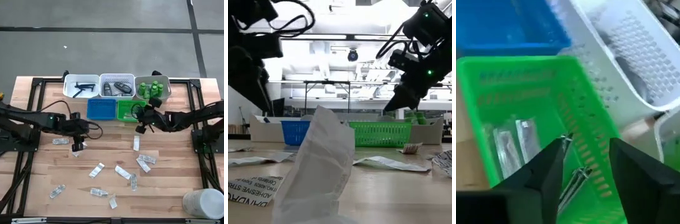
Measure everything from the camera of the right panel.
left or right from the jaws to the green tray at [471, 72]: left
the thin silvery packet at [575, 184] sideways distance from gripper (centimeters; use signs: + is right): -0.5
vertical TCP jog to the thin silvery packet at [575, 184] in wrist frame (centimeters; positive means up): -7.4
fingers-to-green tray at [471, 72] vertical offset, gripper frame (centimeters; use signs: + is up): 2.8
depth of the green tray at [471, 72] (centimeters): 15.4
